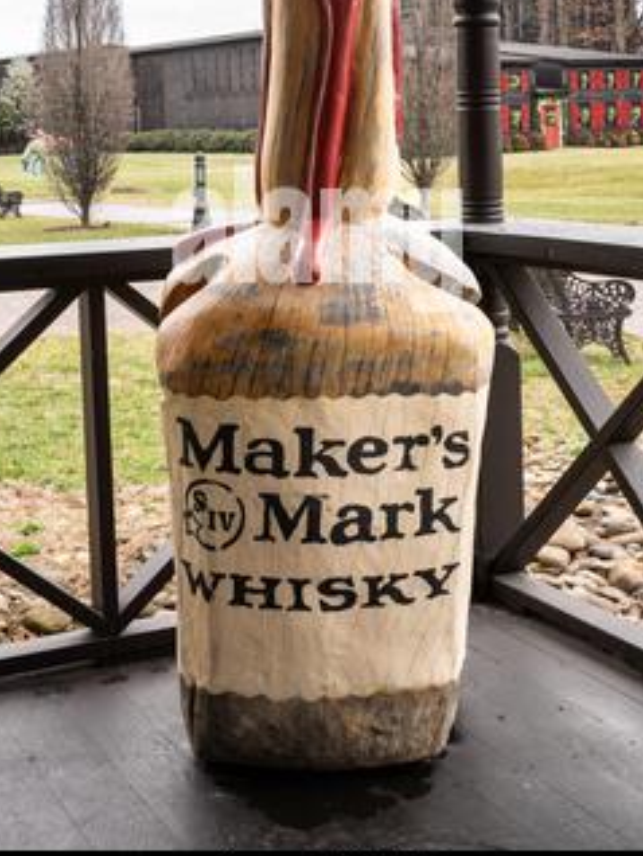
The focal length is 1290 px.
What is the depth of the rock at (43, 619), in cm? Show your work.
Opposite edges: (21, 620), (70, 620)
Physical size ≈ 15.8 cm
Apparent size = 70 - 21 = 49 px
Distance = focal length · physical size / apparent size = 1290 · 15.8 / 49 = 416.0 cm
